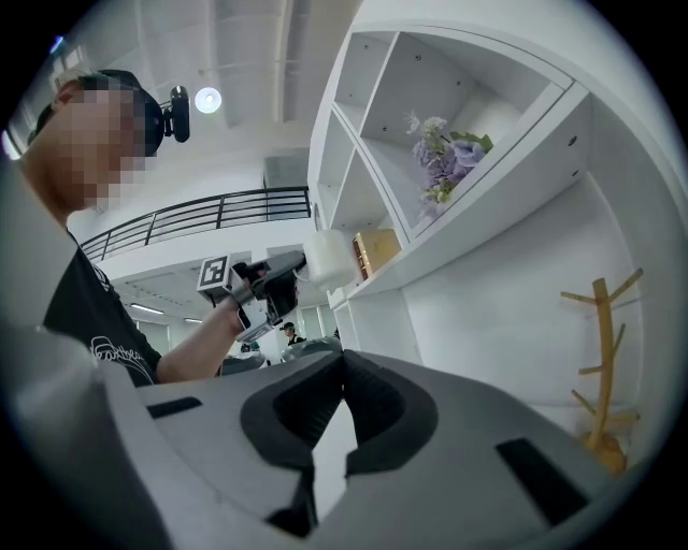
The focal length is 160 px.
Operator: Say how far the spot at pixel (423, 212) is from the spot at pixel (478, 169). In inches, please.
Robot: 3.6 in
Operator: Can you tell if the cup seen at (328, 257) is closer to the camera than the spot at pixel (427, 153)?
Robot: no
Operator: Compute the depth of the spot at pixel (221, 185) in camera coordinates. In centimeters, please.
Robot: 271.7 cm
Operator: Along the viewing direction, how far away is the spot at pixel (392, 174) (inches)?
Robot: 11.5 in
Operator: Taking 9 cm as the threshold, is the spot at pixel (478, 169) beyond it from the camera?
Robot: yes
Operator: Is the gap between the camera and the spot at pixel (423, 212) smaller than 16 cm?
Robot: no
